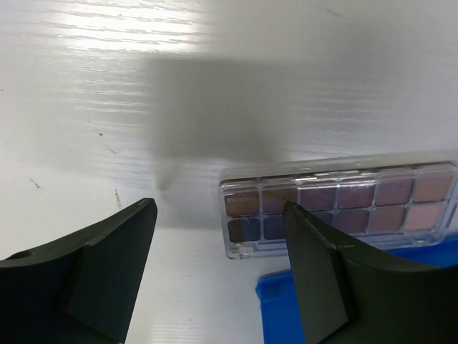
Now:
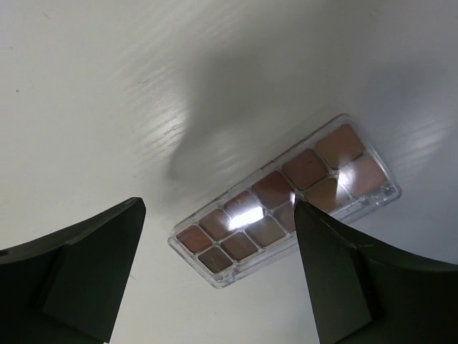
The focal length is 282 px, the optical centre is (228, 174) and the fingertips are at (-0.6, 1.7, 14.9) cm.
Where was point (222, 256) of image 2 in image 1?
[253, 230]
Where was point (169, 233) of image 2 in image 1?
[221, 181]
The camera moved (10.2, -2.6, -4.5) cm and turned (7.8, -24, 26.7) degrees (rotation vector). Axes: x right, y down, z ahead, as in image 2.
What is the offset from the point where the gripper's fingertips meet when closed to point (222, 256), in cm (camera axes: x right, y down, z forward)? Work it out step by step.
In image 1: (253, 230)
Lens distortion: small
Corrected for the turn = (253, 230) rotated by (-7.8, 24, -26.7) degrees = (423, 231)
Disparity in x = 423 - 222 = 201 px
Pixels from centre = 423 - 228 = 195 px
Depth = (focal length · move right - pixels from centre · move ahead) / disparity = (282 · 10.2 - 195 · (-4.5)) / 201 = (2876.4 - (-877.5)) / 201 = 3753.9 / 201 = 18.7 cm
Right of the camera = (x - centre x) · depth / focal length = (222 - 228) · 18.7 / 282 = -0.4 cm
Down from the camera = (y - centre y) · depth / focal length = (256 - 174) · 18.7 / 282 = 5.4 cm
From the fingertips = (right, down, depth) - fingertips = (-0.4, 5.4, 18.7) - (-0.6, 1.7, 14.9) = (0.2, 3.7, 3.8) cm
If I closed now, would that point be between the fingertips? no
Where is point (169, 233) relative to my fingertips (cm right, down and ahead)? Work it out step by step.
In image 1: (221, 181)
Lens distortion: small
Corrected for the turn = (221, 181) rotated by (-7.8, 24, -26.7) degrees = (356, 195)
Disparity in x = 356 - 169 = 187 px
Pixels from centre = 356 - 228 = 128 px
Depth = (focal length · move right - pixels from centre · move ahead) / disparity = (282 · 10.2 - 128 · (-4.5)) / 187 = (2876.4 - (-576)) / 187 = 3452.4 / 187 = 18.5 cm
Right of the camera = (x - centre x) · depth / focal length = (169 - 228) · 18.5 / 282 = -3.9 cm
Down from the camera = (y - centre y) · depth / focal length = (233 - 174) · 18.5 / 282 = 3.9 cm
From the fingertips = (right, down, depth) - fingertips = (-3.9, 3.9, 18.5) - (-0.6, 1.7, 14.9) = (-3.3, 2.2, 3.6) cm
If I closed now, would that point be between the fingertips? no
